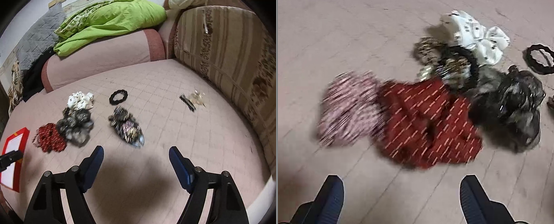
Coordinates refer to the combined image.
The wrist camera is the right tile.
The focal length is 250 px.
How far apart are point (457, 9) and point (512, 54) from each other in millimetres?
119

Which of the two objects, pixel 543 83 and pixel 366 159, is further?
pixel 543 83

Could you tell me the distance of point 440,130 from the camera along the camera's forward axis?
0.659ft

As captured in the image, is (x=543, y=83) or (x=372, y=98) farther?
(x=543, y=83)

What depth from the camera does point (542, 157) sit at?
24.7 centimetres

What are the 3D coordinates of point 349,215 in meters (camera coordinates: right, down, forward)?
(-0.053, 0.083, 0.179)

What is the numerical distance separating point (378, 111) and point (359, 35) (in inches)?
5.34

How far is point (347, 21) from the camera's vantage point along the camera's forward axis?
1.023 feet

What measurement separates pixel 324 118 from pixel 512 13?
0.390 m

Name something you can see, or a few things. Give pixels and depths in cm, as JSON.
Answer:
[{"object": "quilt", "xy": [365, 17], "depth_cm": 32.2}, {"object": "red scrunchie", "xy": [428, 125], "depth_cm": 20.5}]

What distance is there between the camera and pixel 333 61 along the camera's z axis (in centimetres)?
26.7

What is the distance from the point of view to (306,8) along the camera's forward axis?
0.317 metres

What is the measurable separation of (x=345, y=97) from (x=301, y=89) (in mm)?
67

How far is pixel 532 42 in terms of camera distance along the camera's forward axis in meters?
0.369

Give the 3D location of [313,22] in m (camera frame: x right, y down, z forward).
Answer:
(-0.138, -0.123, 0.299)

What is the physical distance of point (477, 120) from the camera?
23.7 cm

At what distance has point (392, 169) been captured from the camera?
0.210 m

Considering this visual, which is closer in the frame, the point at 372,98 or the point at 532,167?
the point at 372,98
